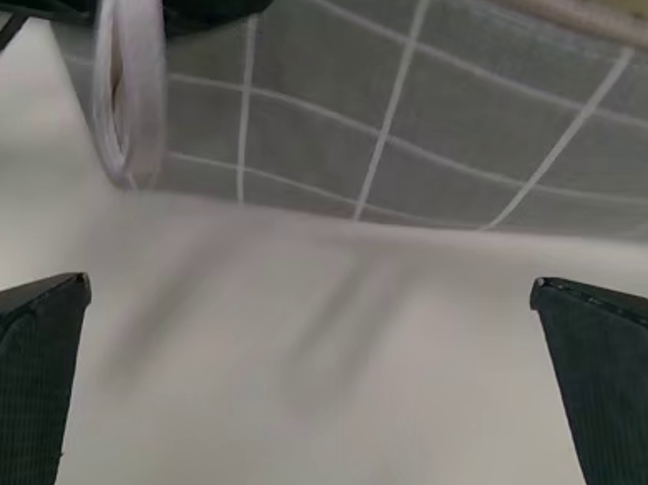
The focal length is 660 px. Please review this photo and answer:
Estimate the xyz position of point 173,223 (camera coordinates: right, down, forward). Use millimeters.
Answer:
(-59, -8, 254)

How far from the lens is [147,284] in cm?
23.4

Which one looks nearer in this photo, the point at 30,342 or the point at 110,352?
the point at 30,342

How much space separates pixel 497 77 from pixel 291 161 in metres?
0.078

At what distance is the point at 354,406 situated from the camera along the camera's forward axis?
0.214 meters

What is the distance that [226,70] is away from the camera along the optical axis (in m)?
0.194

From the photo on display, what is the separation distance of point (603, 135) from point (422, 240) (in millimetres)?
82

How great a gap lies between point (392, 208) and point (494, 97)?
0.233 feet

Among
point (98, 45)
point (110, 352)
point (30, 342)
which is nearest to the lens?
point (30, 342)

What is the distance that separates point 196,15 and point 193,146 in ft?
0.248

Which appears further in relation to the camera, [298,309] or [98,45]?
[298,309]

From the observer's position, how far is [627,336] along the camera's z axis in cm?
8.2

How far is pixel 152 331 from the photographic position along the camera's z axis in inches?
8.71

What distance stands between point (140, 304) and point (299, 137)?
0.081 meters

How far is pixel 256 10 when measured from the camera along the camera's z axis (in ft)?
0.546

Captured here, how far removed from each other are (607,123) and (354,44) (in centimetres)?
7.9

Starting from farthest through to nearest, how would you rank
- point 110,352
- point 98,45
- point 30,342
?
point 110,352, point 98,45, point 30,342

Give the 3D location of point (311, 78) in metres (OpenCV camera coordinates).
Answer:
(-0.004, -0.049, 0.196)

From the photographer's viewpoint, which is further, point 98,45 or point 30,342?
point 98,45

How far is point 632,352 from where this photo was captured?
0.265 feet

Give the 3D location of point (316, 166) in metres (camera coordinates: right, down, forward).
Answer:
(-0.003, -0.027, 0.237)

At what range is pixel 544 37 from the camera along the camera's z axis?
17.5cm

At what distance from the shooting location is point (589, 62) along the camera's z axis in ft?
0.592
